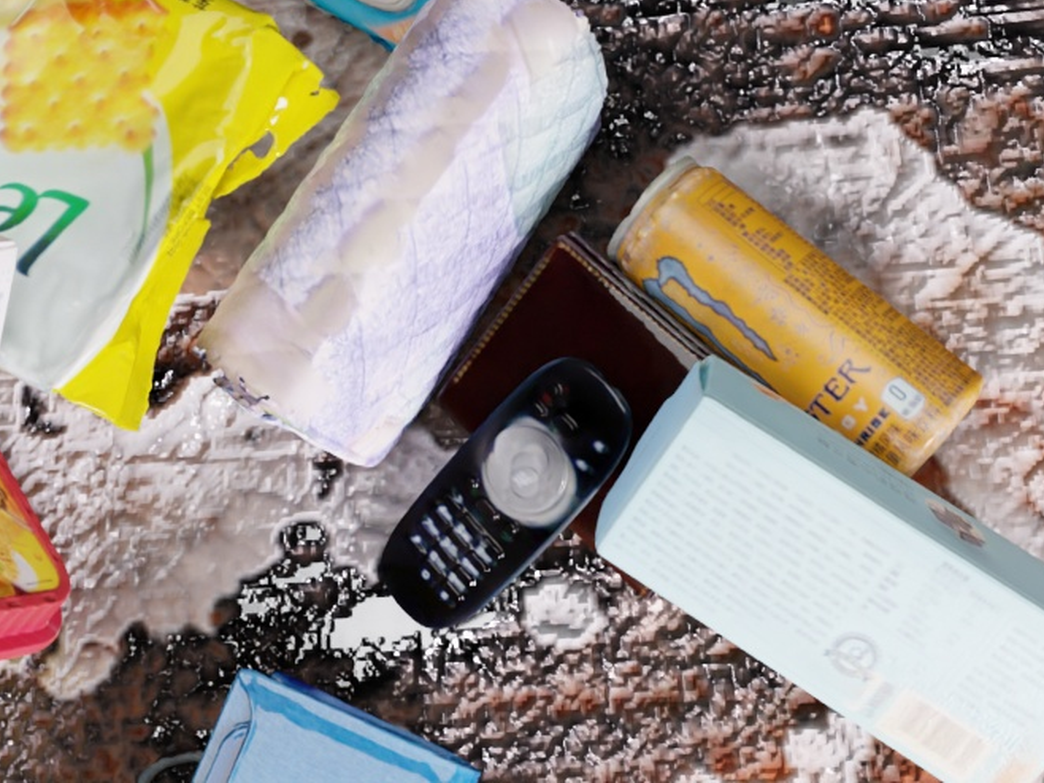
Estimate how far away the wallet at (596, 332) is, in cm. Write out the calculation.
Edges: (599, 253), (459, 427)
Actual size ≈ 9.1 cm
Size in the image = √((599 − 459)² + (427 − 253)²) = 223 px
Focal length ≈ 1460 px
Distance from the camera = focal length × actual size ÷ size in the image = 1460 × 9.1 ÷ 223 = 59.6 cm
